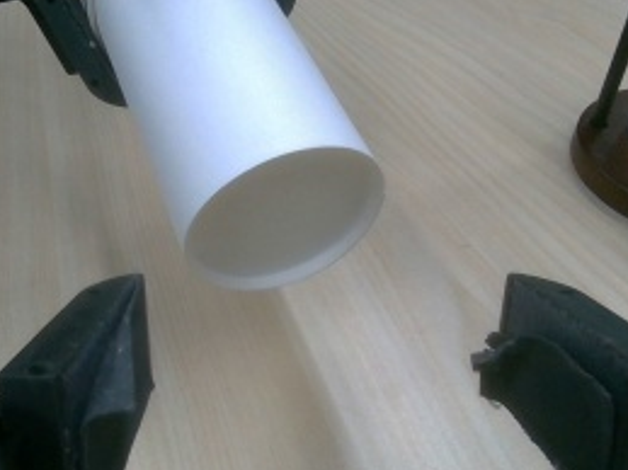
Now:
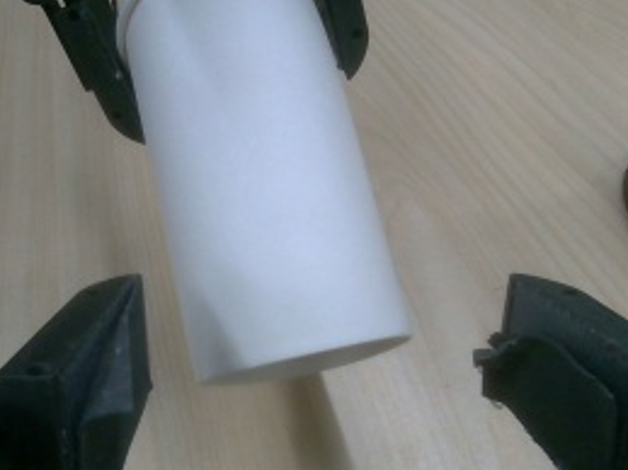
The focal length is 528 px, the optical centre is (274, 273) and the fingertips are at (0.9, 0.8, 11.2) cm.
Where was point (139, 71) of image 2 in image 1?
[109, 36]
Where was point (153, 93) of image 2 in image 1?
[125, 53]
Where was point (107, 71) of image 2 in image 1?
[82, 42]
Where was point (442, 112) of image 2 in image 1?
[400, 105]
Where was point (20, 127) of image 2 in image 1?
[16, 155]
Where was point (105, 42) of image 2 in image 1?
[78, 16]
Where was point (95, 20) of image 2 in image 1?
out of view
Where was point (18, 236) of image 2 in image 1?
[19, 246]
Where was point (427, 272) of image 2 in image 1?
[397, 239]
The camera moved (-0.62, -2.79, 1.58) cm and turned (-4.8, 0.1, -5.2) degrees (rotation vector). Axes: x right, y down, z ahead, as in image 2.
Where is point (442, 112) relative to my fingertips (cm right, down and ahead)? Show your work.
Same point in image 1: (400, 105)
Lens distortion: small
Without the rotation = (400, 105) rotated by (4.8, -0.1, 5.2) degrees = (420, 68)
Shift in y = 68 - 112 = -44 px
Pixels from centre = 68 - 273 = -205 px
Depth = (focal length * move down - pixels from centre * move ahead) / shift = (528 * (-2.79) - (-205) * 1.58) / (-44) = (-1473.12 - (-323.9)) / (-44) = -1149.22 / (-44) = 26.1 cm
Right of the camera = (x - centre x) * depth / focal length = (442 - 274) * 26.1 / 528 = 8.3 cm
Down from the camera = (y - centre y) * depth / focal length = (112 - 273) * 26.1 / 528 = -8.0 cm
Offset = (right, down, depth) - fingertips = (8.3, -8.0, 26.1) - (0.9, 0.8, 11.2) = (7.4, -8.8, 14.9) cm
Is that point where the fingertips would close? no
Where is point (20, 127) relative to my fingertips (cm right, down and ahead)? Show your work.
Same point in image 1: (16, 155)
Lens distortion: small
Without the rotation = (16, 155) rotated by (4.8, -0.1, 5.2) degrees = (23, 84)
Shift in y = 84 - 127 = -43 px
Pixels from centre = 84 - 273 = -189 px
Depth = (focal length * move down - pixels from centre * move ahead) / shift = (528 * (-2.79) - (-189) * 1.58) / (-43) = (-1473.12 - (-298.62)) / (-43) = -1174.5 / (-43) = 27.3 cm
Right of the camera = (x - centre x) * depth / focal length = (20 - 274) * 27.3 / 528 = -13.1 cm
Down from the camera = (y - centre y) * depth / focal length = (127 - 273) * 27.3 / 528 = -7.5 cm
Offset = (right, down, depth) - fingertips = (-13.1, -7.5, 27.3) - (0.9, 0.8, 11.2) = (-14.0, -8.3, 16.1) cm
Is that point where the fingertips would close? no
